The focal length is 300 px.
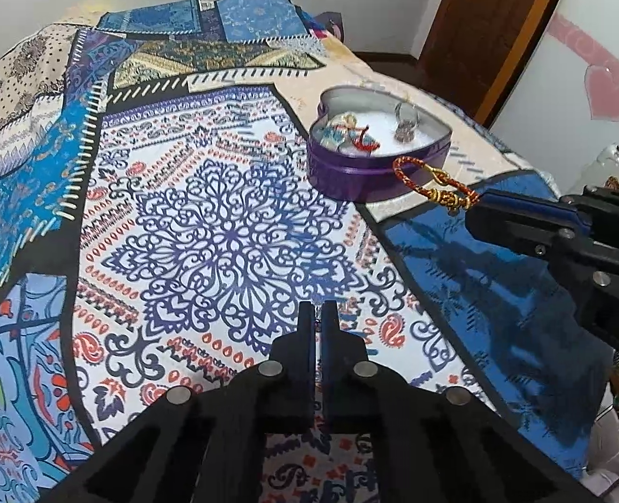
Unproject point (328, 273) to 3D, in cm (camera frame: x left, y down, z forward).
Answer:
(-1.0, 1.1, 15.2)

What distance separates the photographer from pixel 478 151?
0.218 m

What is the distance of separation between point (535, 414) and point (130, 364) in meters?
0.185

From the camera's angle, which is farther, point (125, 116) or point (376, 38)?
point (376, 38)

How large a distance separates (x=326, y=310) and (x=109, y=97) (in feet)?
0.913

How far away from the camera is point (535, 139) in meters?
0.850

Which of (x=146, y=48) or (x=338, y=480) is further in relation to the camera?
(x=146, y=48)

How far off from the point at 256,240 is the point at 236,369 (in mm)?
73

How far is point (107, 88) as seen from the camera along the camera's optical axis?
0.211 metres

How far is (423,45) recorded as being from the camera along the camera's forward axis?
166.0 centimetres

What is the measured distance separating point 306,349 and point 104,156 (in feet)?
0.666

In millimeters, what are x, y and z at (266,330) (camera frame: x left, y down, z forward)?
(20, 36, 132)

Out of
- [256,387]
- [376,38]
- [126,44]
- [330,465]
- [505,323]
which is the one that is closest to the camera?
[256,387]

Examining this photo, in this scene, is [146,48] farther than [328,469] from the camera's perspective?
Yes

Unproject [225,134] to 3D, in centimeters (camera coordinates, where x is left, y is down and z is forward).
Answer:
(6.7, -9.1, 21.4)

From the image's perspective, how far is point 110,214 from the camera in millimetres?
149

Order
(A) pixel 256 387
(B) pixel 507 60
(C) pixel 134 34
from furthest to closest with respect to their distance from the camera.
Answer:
(B) pixel 507 60
(C) pixel 134 34
(A) pixel 256 387

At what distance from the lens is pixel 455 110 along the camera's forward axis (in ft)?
0.884

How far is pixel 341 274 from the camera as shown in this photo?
5.99 inches

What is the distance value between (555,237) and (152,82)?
12.89 inches

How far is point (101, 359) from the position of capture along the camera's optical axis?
0.299ft

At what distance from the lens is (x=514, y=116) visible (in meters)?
0.896

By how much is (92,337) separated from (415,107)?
9.62 inches
